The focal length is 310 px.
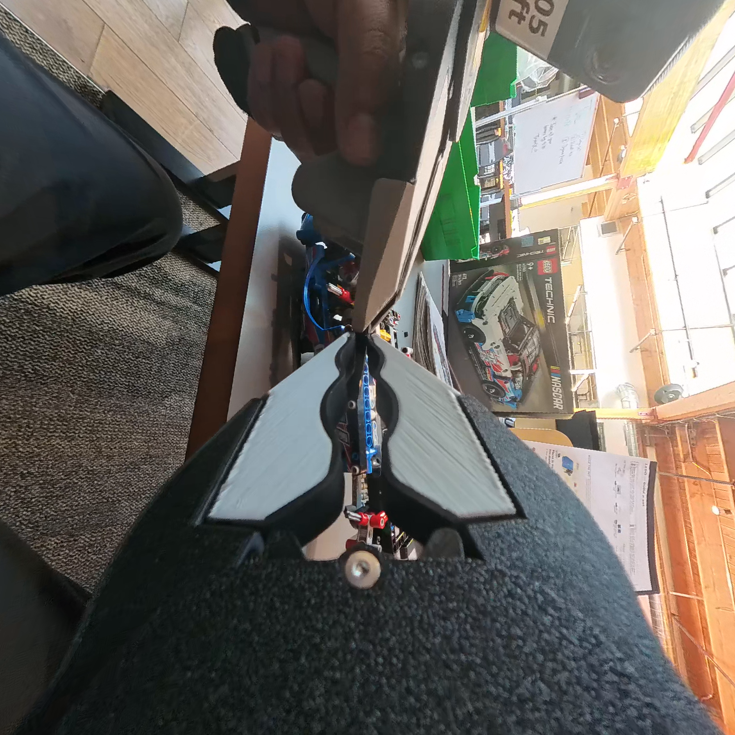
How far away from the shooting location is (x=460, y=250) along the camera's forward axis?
584 mm

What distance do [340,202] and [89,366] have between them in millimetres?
808

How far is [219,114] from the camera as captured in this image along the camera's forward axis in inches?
39.72

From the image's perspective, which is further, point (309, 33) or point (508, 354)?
point (508, 354)

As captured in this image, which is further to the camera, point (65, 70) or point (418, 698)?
point (65, 70)

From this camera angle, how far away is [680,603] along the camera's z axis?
16.371ft

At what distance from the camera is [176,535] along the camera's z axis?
0.195 feet

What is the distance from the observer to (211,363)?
0.681 ft

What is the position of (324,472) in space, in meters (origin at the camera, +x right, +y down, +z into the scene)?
(-0.010, 0.024, 0.072)

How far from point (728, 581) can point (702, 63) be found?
7.312 m

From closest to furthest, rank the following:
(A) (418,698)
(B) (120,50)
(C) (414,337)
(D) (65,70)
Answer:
(A) (418,698) < (C) (414,337) < (D) (65,70) < (B) (120,50)

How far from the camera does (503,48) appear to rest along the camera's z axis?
51.7cm

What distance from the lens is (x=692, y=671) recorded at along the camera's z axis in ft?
15.983

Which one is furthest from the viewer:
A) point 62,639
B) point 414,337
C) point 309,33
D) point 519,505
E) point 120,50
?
point 120,50

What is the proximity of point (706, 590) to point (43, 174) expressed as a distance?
25.361 feet

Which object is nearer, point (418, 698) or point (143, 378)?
point (418, 698)

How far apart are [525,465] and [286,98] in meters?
0.180

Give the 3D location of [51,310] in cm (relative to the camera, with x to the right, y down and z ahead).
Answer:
(-63.8, -11.6, 62.8)

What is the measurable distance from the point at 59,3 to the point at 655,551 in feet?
5.776

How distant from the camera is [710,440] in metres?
4.900

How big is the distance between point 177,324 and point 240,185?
2.466 ft

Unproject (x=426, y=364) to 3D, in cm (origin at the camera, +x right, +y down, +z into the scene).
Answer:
(9.8, -0.6, 52.4)

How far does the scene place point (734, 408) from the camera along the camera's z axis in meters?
3.707
